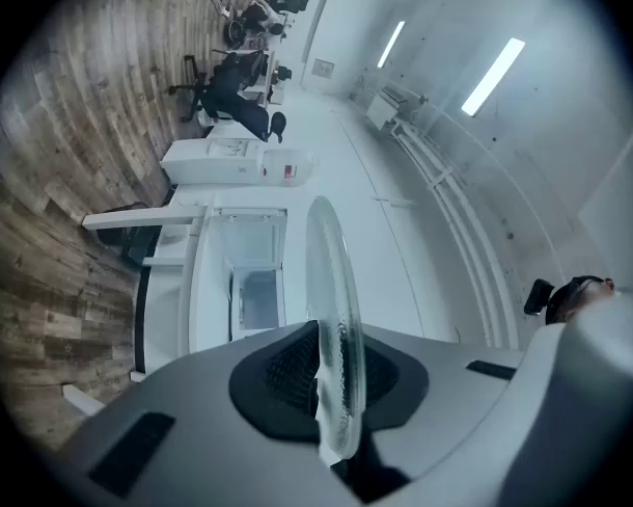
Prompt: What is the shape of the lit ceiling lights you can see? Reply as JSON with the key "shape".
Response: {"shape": "long, thin rectangle"}

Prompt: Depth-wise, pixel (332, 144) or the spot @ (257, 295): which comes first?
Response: the spot @ (257, 295)

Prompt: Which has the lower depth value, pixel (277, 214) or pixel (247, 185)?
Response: pixel (277, 214)

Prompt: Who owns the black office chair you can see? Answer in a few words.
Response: Can't tell from the photo

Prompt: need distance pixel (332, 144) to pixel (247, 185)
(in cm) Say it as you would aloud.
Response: one hundred fifty centimetres

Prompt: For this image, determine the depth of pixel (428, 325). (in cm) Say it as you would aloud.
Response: one hundred seventeen centimetres

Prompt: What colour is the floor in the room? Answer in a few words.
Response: Brown with greyish tones

